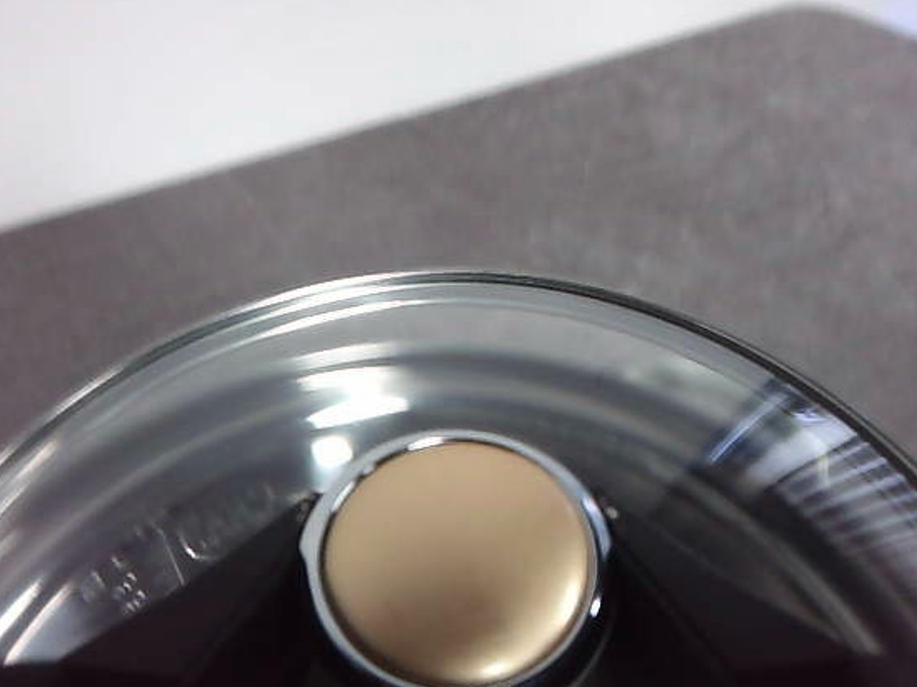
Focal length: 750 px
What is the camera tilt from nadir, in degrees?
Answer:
About 47 deg.
